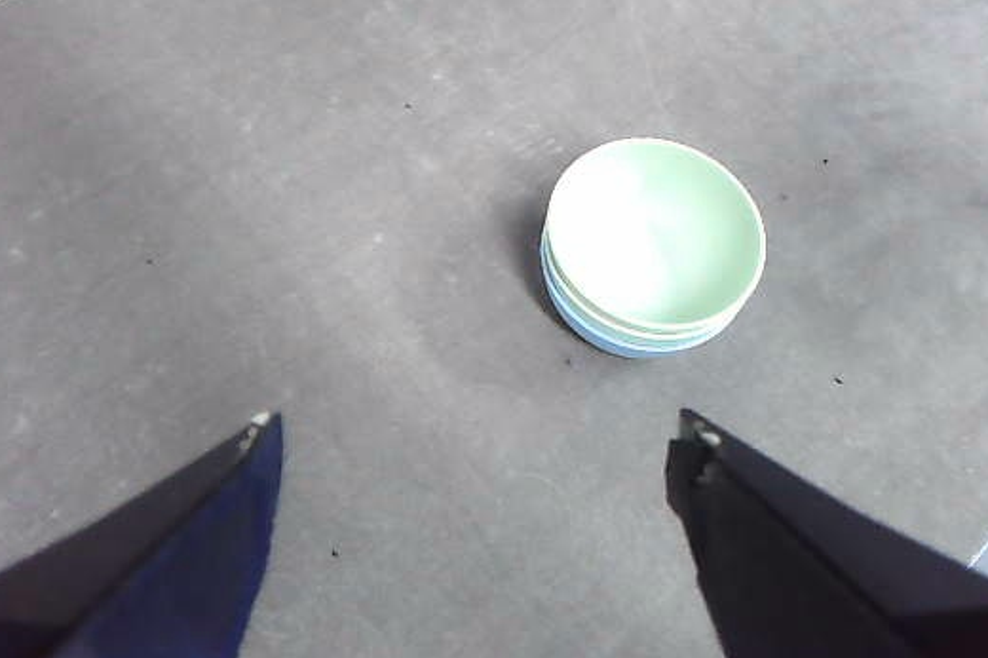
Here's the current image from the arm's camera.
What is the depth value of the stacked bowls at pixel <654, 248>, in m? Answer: 0.632 metres
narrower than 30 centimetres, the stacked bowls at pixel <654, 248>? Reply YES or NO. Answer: YES
